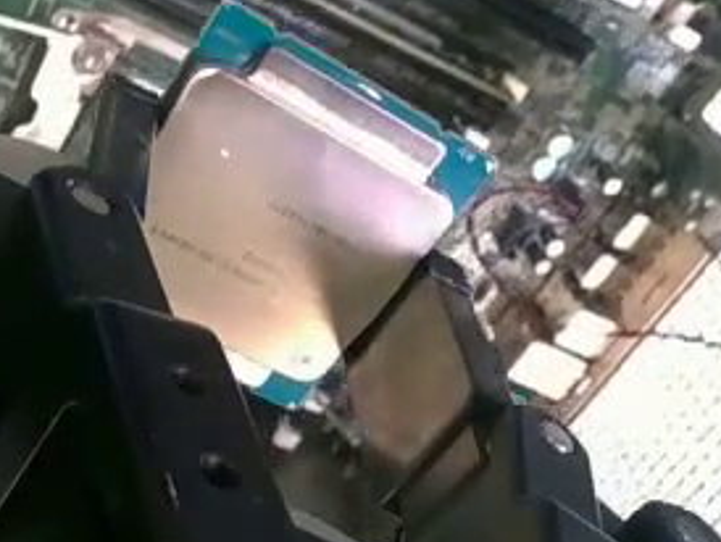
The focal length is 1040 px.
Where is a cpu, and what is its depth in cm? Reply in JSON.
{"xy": [282, 219], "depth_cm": 14.2}
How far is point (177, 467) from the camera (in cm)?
7.6
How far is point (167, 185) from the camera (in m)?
0.140
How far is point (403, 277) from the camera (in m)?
0.147
